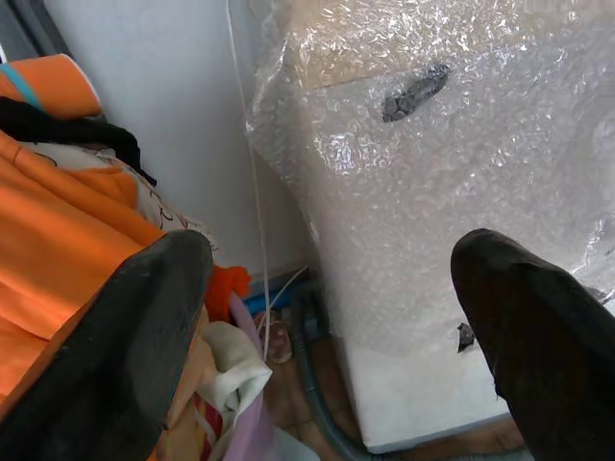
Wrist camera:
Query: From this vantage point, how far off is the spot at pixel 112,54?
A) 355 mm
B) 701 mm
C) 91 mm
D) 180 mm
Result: B
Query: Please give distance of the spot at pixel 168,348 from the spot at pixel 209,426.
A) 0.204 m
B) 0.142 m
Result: A
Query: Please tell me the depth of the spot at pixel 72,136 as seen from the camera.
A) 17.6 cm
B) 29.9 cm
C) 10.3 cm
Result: B
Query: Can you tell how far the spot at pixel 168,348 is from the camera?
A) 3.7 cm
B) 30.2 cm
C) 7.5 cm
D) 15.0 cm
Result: C
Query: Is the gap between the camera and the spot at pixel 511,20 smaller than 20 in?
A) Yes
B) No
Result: A
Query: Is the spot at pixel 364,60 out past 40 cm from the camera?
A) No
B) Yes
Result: A
